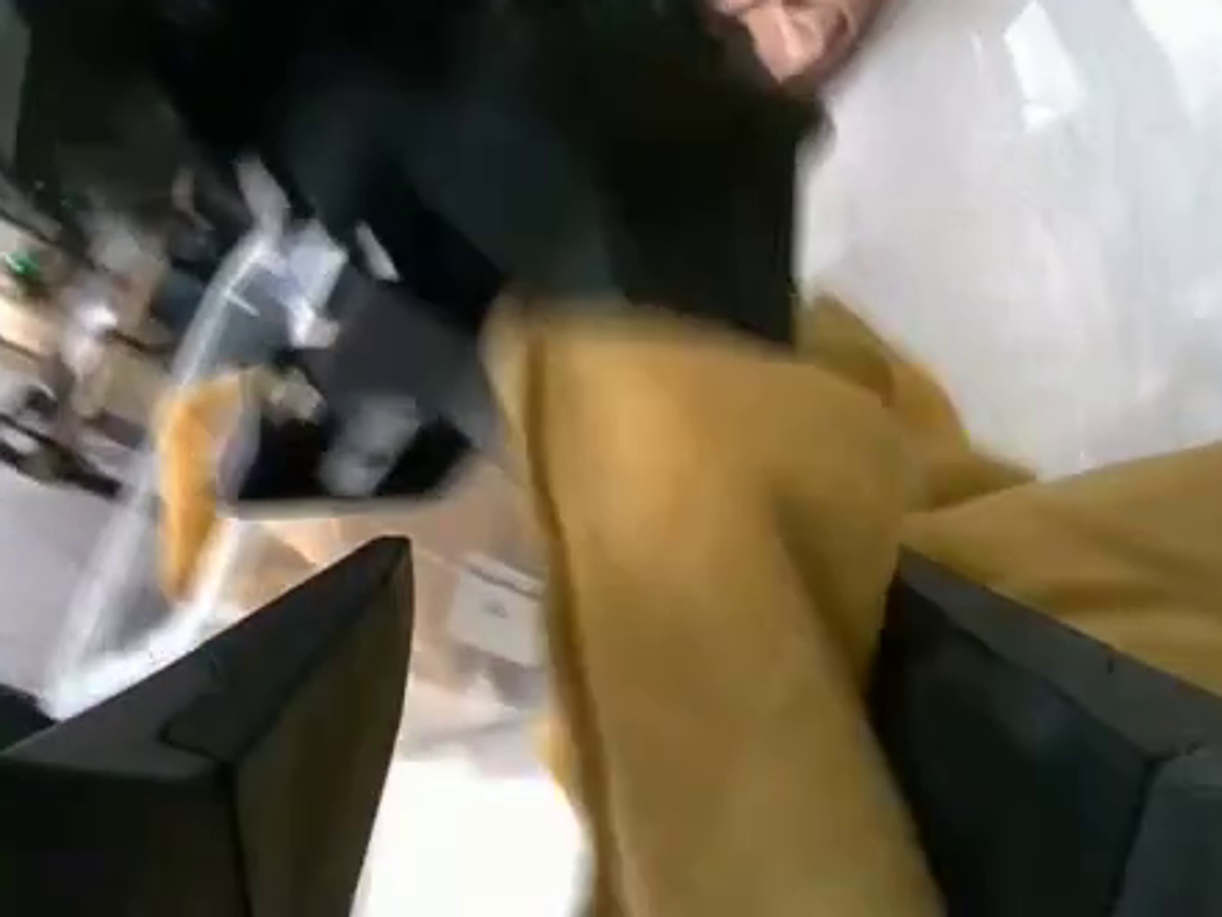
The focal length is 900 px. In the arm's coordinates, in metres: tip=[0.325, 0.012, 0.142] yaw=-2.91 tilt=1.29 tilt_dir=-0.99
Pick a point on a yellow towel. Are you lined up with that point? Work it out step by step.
Yellow towel: pixel (716, 558)
Going straight down, the gripper lands at: (1177, 858)
Gap right in the picture ≈ 0.016 m, after correcting for the viewing angle (in raw pixels, the point is left of the landing spot)
Gap up in the picture ≈ -0.009 m, after correcting for the viewing angle (in raw pixels, the point is above the landing spot)
Picture right, in the arm's axes = (cos(yaw), sin(yaw)) = (cos(-2.91), sin(-2.91)) = (-0.973, -0.230)
Picture up, in the arm's axes = (-sin(yaw), cos(yaw)) = (0.230, -0.973)
Move = gap right × picture right + gap up × picture up = 0.016 × (-0.973, -0.230) + (-0.009) × (0.230, -0.973) = (-0.018, 0.005) m
Goal = tip + move = (0.325, 0.012) + (-0.018, 0.005) = (0.307, 0.017) m
Length of the move = √((-0.018)² + 0.005²) = 0.019 m
Lined up (within 0.02 m)? 0.019 < 0.02, so yes
